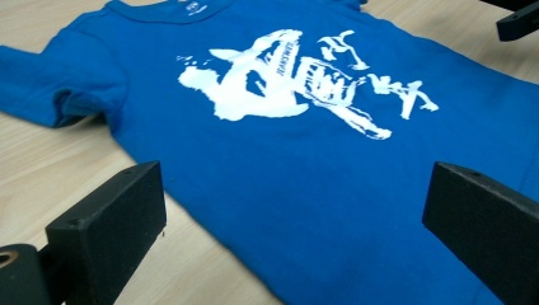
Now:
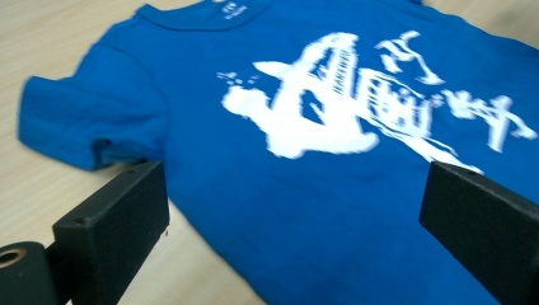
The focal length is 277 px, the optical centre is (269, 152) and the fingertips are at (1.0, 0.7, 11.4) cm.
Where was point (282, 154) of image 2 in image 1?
[226, 117]
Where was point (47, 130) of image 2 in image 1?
[12, 92]
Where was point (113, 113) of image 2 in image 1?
[77, 81]
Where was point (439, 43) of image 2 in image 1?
[370, 40]
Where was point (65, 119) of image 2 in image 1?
[31, 84]
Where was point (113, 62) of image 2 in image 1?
[81, 44]
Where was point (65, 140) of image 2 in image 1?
[29, 101]
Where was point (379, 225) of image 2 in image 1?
[303, 170]
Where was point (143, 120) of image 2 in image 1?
[104, 88]
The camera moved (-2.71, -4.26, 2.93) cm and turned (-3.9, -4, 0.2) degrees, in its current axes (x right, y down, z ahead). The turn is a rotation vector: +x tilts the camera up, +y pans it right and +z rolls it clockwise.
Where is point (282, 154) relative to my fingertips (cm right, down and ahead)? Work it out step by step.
In image 1: (226, 117)
Lens distortion: small
With the camera's turn undone = (226, 117) rotated by (3.9, 4, -0.2) degrees = (245, 98)
Disparity in y = 98 − 154 = -56 px
Pixels from centre = 98 − 152 = -54 px
Depth = (focal length × move down − pixels from centre × move ahead) / disparity = (277 × (-4.26) − (-54) × 2.93) / (-56) = (-1180.02 − (-158.22)) / (-56) = -1021.8 / (-56) = 18.2 cm
Right of the camera = (x − centre x) × depth / focal length = (282 − 269) × 18.2 / 277 = 0.9 cm
Down from the camera = (y − centre y) × depth / focal length = (154 − 152) × 18.2 / 277 = 0.1 cm
From the fingertips = (right, down, depth) − fingertips = (0.9, 0.1, 18.2) − (1.0, 0.7, 11.4) = (-0.1, -0.6, 6.8) cm
Between the fingers? no
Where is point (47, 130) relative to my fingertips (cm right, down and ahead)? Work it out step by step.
In image 1: (12, 92)
Lens distortion: small
With the camera's turn undone = (12, 92) rotated by (3.9, 4, -0.2) degrees = (42, 77)
Disparity in y = 77 − 130 = -53 px
Pixels from centre = 77 − 152 = -75 px
Depth = (focal length × move down − pixels from centre × move ahead) / disparity = (277 × (-4.26) − (-75) × 2.93) / (-53) = (-1180.02 − (-219.75)) / (-53) = -960.27 / (-53) = 18.1 cm
Right of the camera ≈ -14.7 cm
Down from the camera ≈ -1.5 cm
From the fingertips = (right, down, depth) − fingertips = (-14.7, -1.5, 18.1) − (1.0, 0.7, 11.4) = (-15.7, -2.2, 6.7) cm
Between the fingers? no
